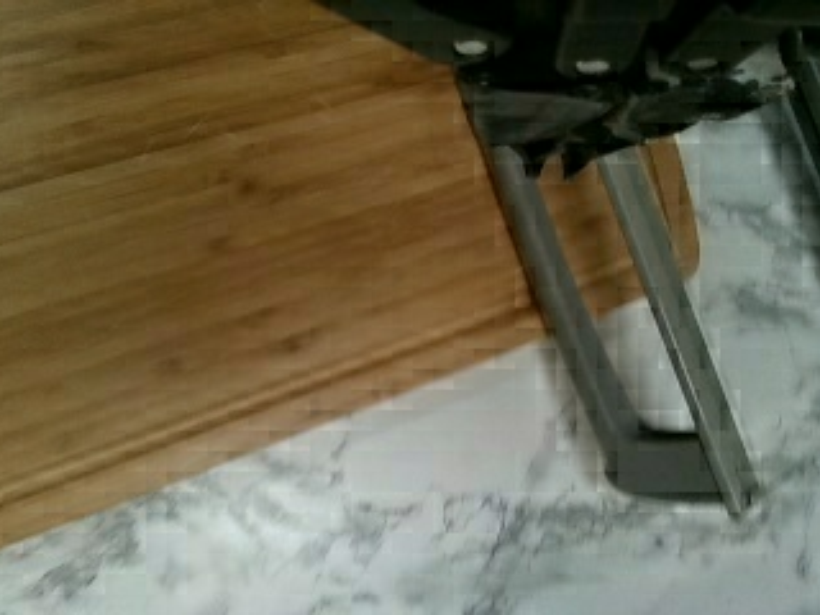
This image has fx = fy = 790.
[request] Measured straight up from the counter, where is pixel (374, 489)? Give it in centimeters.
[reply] 0 cm
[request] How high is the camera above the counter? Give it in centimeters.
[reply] 36 cm
